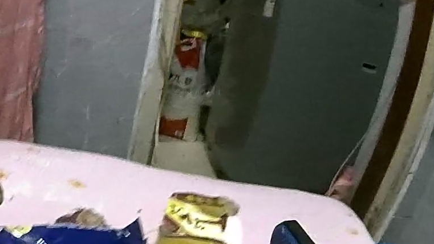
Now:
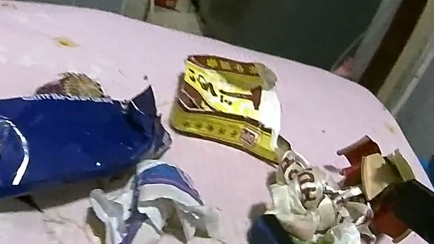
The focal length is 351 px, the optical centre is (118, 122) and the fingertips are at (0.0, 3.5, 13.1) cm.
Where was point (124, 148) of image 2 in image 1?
out of view
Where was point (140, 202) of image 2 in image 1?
out of view
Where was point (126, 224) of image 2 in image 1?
out of view
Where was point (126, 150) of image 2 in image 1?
out of view
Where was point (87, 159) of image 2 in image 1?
out of view
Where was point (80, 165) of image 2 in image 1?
out of view
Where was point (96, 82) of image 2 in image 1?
[100, 215]
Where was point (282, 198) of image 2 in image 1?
out of view
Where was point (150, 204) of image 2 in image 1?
out of view
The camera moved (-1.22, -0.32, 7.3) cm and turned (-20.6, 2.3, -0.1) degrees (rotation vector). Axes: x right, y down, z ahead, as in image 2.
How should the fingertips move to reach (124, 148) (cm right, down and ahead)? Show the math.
In image 1: out of view, so can't triangulate
Depth ≈ 14.7 cm
Right of the camera = (x - centre x) · depth / focal length = (124 - 118) · 14.7 / 351 = 0.3 cm
Down from the camera = (y - centre y) · depth / focal length = (148 - 122) · 14.7 / 351 = 1.1 cm
From the fingertips = (right, down, depth) - fingertips = (0.3, 1.1, 14.7) - (0.0, 3.5, 13.1) = (0.3, -2.4, 1.6) cm
Is that point where the fingertips would close? no
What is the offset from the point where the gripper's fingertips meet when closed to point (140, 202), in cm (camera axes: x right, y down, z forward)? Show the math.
In image 1: out of view, so can't triangulate
Depth ≈ 12.1 cm
Right of the camera = (x - centre x) · depth / focal length = (140 - 118) · 12.1 / 351 = 0.8 cm
Down from the camera = (y - centre y) · depth / focal length = (202 - 122) · 12.1 / 351 = 2.8 cm
From the fingertips = (right, down, depth) - fingertips = (0.8, 2.8, 12.1) - (0.0, 3.5, 13.1) = (0.8, -0.7, -1.0) cm
Is that point where the fingertips would close? yes
